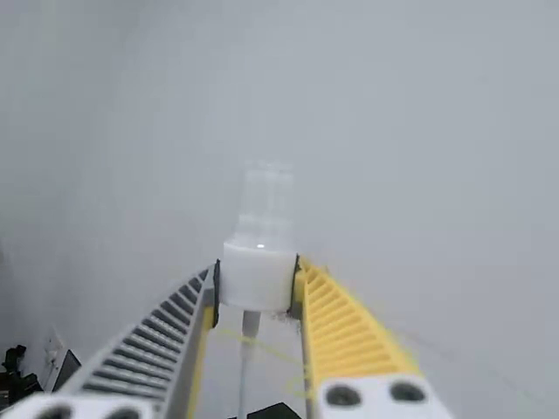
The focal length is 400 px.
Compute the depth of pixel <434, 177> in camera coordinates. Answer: 368 millimetres.
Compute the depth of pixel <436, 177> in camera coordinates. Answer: 367 millimetres.
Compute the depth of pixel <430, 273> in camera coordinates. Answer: 365 millimetres.
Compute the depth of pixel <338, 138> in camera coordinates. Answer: 425 millimetres.
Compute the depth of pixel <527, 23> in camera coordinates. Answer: 330 millimetres.
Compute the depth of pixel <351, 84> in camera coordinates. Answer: 421 millimetres.
